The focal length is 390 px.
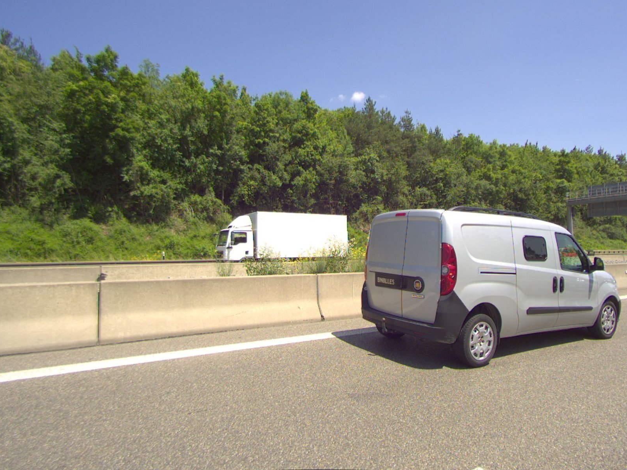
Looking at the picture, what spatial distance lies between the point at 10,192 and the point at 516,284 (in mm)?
35625

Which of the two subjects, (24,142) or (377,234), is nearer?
(377,234)

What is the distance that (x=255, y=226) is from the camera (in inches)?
872

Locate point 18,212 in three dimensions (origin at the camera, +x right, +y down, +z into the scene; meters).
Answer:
(-21.33, -1.59, 28.56)

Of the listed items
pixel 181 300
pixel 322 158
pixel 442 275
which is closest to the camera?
pixel 442 275

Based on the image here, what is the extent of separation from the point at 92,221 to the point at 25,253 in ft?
19.0

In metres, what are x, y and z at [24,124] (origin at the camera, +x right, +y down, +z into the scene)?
(-21.07, -7.72, 28.85)

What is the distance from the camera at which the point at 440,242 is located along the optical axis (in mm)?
4348

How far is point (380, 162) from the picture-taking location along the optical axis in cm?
4572

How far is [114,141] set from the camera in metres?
32.8

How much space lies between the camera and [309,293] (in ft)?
23.1

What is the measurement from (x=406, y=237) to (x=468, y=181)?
1969 inches

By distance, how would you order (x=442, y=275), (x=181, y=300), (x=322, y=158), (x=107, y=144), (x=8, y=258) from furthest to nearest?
(x=322, y=158), (x=107, y=144), (x=8, y=258), (x=181, y=300), (x=442, y=275)

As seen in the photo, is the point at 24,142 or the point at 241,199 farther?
the point at 241,199

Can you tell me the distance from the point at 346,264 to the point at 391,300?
4.33 m

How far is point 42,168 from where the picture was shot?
1081 inches

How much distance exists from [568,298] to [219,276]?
5294 mm

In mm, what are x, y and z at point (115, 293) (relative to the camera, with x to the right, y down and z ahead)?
(-2818, 800, 5586)

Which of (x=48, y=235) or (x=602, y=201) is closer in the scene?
(x=48, y=235)

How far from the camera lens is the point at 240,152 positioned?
3664 cm

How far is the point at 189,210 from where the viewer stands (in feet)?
118

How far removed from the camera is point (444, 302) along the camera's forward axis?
4334 mm

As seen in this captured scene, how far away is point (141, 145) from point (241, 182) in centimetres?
948
